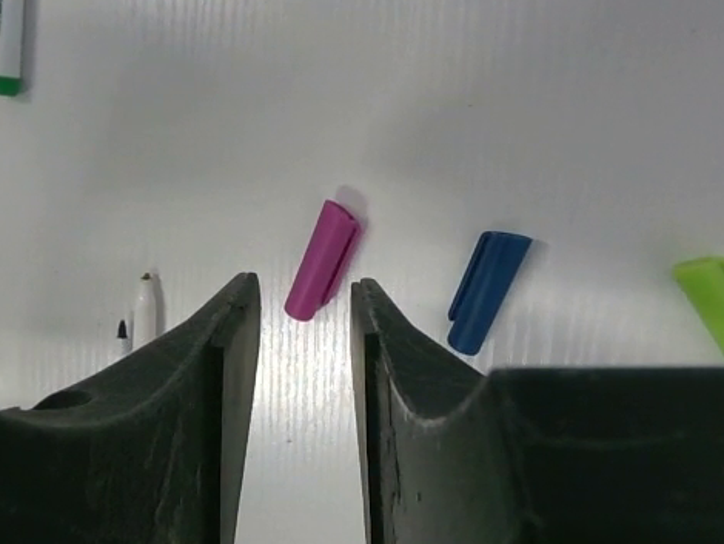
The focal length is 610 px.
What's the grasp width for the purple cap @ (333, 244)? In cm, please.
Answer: 1.5 cm.
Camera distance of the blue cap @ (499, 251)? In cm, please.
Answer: 18.4 cm.
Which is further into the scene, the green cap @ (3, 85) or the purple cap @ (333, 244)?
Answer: The green cap.
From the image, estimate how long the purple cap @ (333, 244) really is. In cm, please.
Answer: 4.1 cm.
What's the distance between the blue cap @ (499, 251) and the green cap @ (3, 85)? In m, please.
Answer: 0.193 m.
